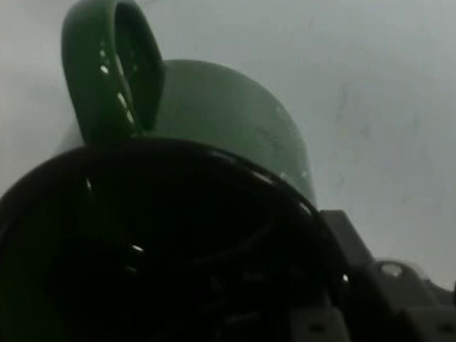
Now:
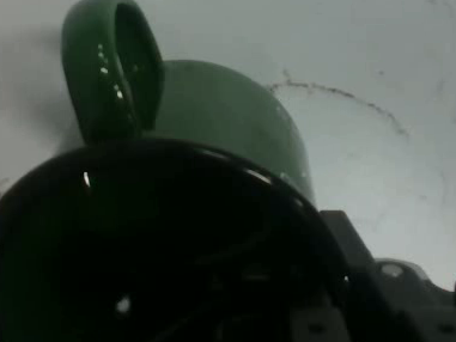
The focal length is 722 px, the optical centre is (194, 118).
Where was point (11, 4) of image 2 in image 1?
[20, 75]
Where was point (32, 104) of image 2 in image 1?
[24, 155]
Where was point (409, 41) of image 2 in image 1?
[322, 142]
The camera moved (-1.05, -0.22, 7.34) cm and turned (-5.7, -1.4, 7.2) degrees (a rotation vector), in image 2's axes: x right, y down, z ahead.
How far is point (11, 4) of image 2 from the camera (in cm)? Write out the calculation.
Match in image 1: (20, 75)
Lens distortion: small
Corrected for the turn = (20, 75) rotated by (5.7, 1.4, -7.2) degrees = (28, 24)
Disparity in y = 24 − 4 = 20 px
Pixels from centre = 24 − 118 = -94 px
Depth = (focal length × move down − pixels from centre × move ahead) / disparity = (722 × (-0.22) − (-94) × 7.34) / 20 = (-158.84 − (-689.96)) / 20 = 531.12 / 20 = 26.6 cm
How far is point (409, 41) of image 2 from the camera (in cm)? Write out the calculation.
Match in image 1: (322, 142)
Lens distortion: small
Corrected for the turn = (322, 142) rotated by (5.7, 1.4, -7.2) degrees = (338, 53)
Disparity in x = 338 − 409 = -71 px
Pixels from centre = 338 − 194 = 144 px
Depth = (focal length × move right − pixels from centre × move ahead) / disparity = (722 × (-1.05) − 144 × 7.34) / (-71) = (-758.1 − 1056.96) / (-71) = -1815.06 / (-71) = 25.6 cm
